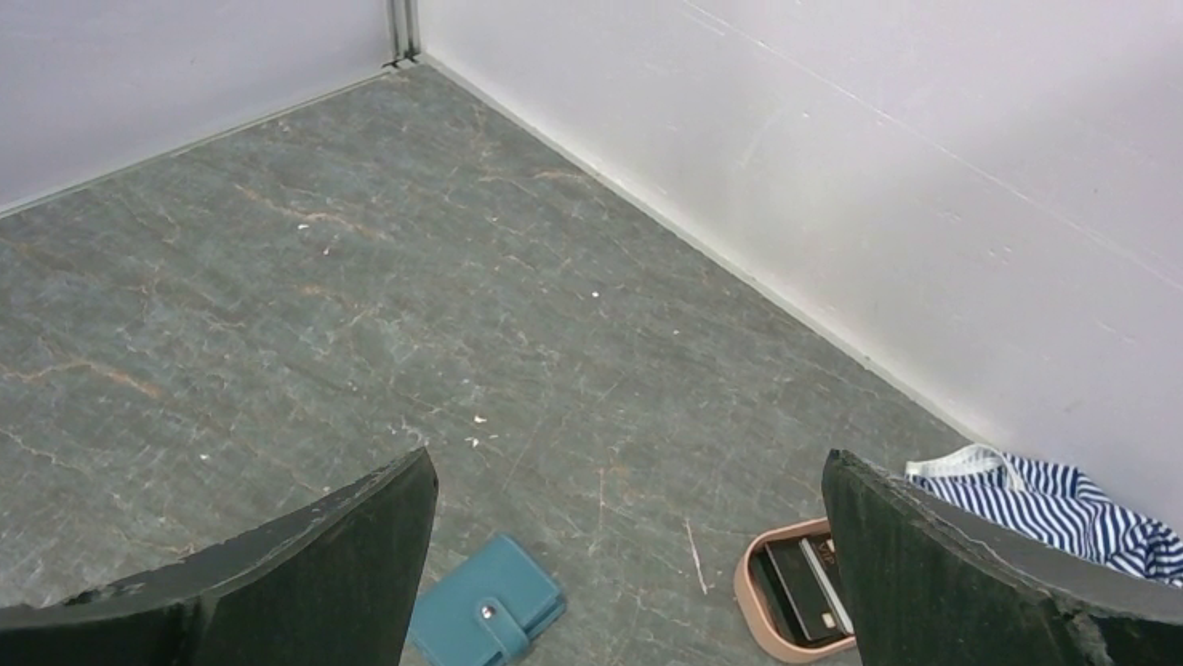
What would you say the width of the wallet at pixel (490,607) is? Use centimeters. Digits only.
Answer:
10.5
Which one's nearer, the wallet at pixel (490,607) or the striped cloth at pixel (1036,497)?
Answer:
wallet
